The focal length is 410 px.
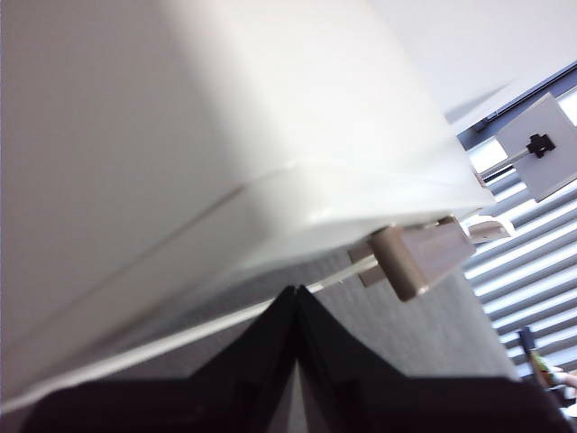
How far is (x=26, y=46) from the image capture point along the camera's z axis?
11.6 centimetres

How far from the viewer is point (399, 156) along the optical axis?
15.3 centimetres

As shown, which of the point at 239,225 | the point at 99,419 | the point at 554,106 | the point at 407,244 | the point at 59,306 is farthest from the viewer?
the point at 554,106

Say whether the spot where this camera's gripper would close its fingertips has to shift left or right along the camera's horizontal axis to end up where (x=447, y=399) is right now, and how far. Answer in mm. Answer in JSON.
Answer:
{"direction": "right", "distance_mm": 19}

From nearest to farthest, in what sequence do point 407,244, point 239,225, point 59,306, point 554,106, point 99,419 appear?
point 99,419 < point 239,225 < point 59,306 < point 407,244 < point 554,106

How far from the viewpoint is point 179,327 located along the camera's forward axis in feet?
0.681

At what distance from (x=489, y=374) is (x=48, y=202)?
891 mm

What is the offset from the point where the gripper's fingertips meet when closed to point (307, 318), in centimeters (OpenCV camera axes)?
(0.2, -0.3, -1.8)

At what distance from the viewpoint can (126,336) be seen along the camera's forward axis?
0.109 m

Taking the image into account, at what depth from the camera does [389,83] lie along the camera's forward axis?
208 millimetres

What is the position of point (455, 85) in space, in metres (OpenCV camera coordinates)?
(0.449, -0.370, 1.153)

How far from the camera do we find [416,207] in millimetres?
143

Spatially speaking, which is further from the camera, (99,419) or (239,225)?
(239,225)

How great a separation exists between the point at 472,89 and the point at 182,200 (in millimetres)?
1354

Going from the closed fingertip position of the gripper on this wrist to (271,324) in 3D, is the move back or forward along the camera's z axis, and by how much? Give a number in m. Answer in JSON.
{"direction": "back", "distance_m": 0.021}

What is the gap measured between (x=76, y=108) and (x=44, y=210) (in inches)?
1.15

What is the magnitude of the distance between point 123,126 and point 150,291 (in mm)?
39

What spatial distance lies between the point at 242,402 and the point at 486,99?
155.5 centimetres

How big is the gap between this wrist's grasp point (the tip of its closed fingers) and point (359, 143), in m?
0.055

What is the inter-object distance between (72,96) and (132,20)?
0.027 m

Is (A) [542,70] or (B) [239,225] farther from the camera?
(A) [542,70]

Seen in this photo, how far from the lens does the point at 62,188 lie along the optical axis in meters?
0.108

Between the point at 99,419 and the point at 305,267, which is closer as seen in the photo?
the point at 99,419

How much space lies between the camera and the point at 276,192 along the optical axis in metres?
0.081

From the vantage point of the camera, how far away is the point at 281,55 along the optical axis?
110mm

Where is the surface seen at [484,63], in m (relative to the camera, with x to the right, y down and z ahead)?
(0.506, -0.411, 1.101)

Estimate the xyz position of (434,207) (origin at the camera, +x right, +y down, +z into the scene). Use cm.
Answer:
(5.5, -0.4, 16.4)
